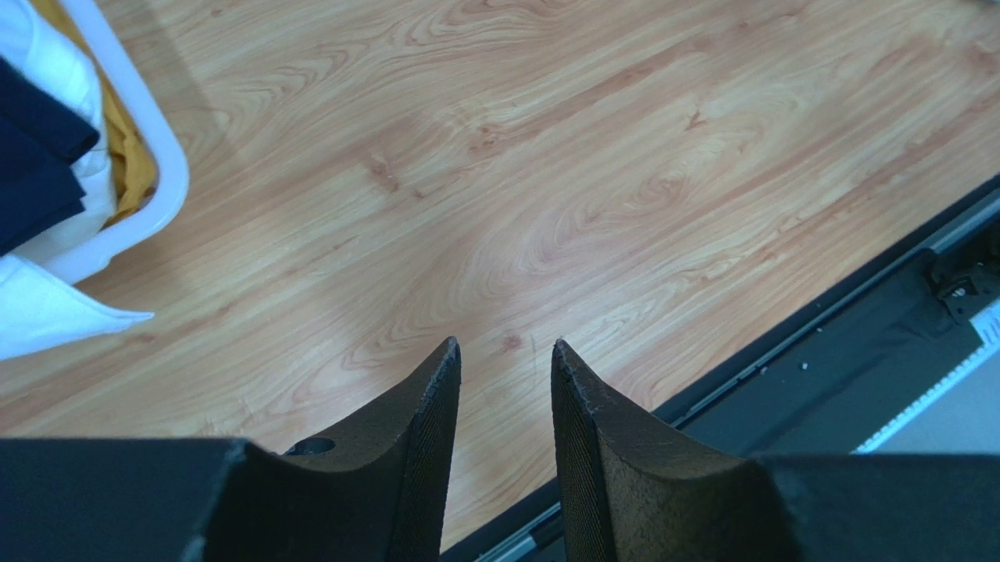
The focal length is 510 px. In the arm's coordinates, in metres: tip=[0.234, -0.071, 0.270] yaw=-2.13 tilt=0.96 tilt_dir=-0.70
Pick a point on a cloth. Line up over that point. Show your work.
Cloth: at (50, 314)
Spot straight below the gripper: (443, 332)
Offset right in the picture ≈ -0.210 m
Offset up in the picture ≈ 0.009 m
Picture right, in the arm's axes = (cos(yaw), sin(yaw)) = (cos(-2.13), sin(-2.13)) = (-0.531, -0.848)
Picture up, in the arm's axes = (-sin(yaw), cos(yaw)) = (0.848, -0.531)
Move = offset right * picture right + offset up * picture up = -0.210 * (-0.531, -0.848) + 0.009 * (0.848, -0.531) = (0.119, 0.173) m
Target = tip + move = (0.234, -0.071) + (0.119, 0.173) = (0.353, 0.102) m
Length of the move = sqrt(0.119^2 + 0.173^2) = 0.210 m
Lined up to begin with (within 0.02 m)? 0.210 >= 0.02, so no
